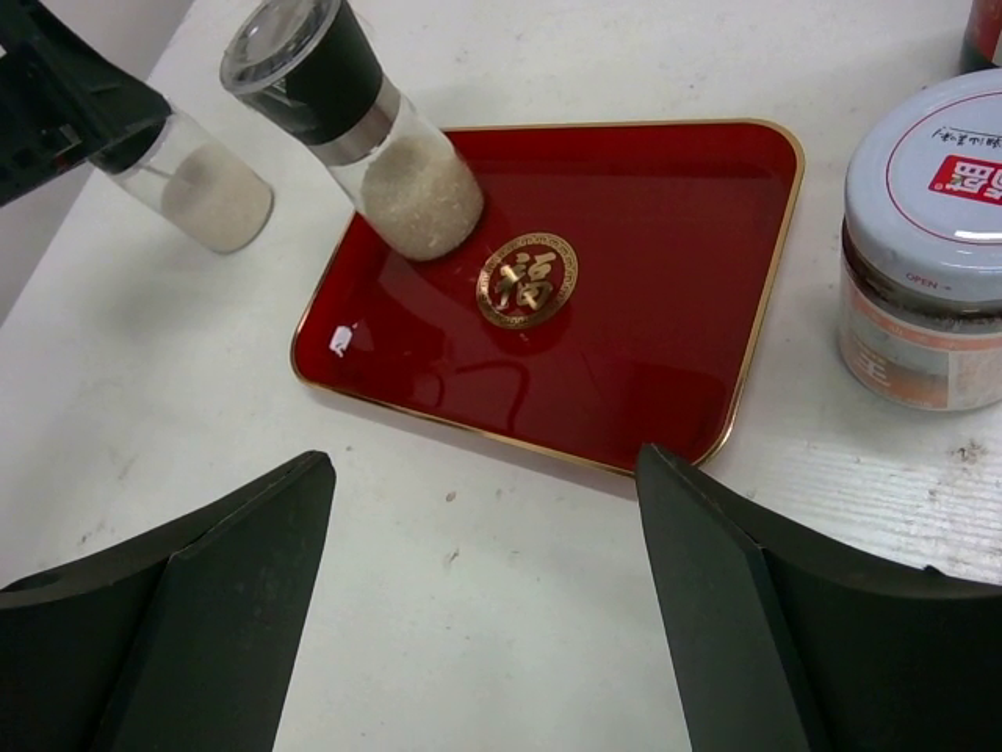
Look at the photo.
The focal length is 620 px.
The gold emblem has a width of 0.054 m.
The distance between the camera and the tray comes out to 0.291 m.
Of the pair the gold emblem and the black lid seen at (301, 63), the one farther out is the gold emblem.
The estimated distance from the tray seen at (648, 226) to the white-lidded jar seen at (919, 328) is 0.145 m.
